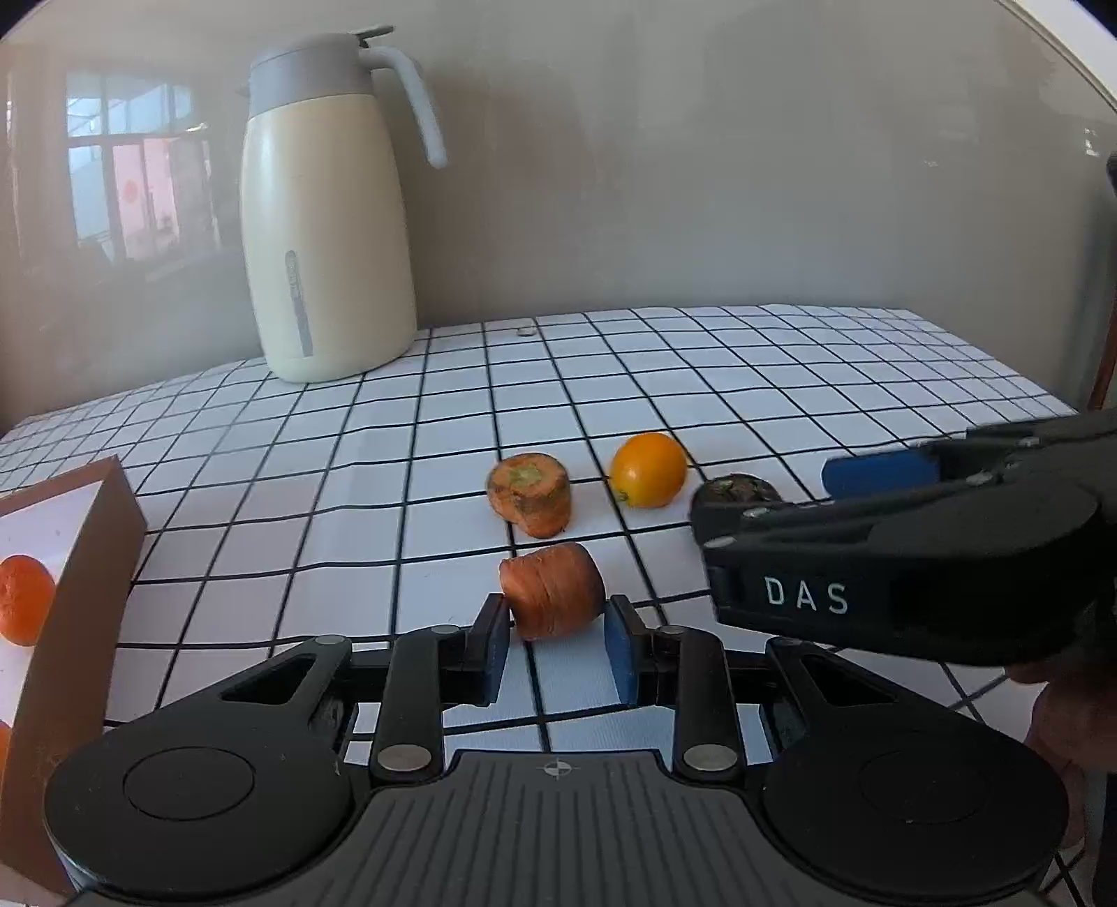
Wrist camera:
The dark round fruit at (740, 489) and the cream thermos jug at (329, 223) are 32 cm apart.
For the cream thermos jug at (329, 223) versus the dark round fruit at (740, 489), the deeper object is the cream thermos jug.
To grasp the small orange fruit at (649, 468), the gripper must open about 4 cm.
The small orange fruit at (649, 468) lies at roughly 22 cm from the camera.
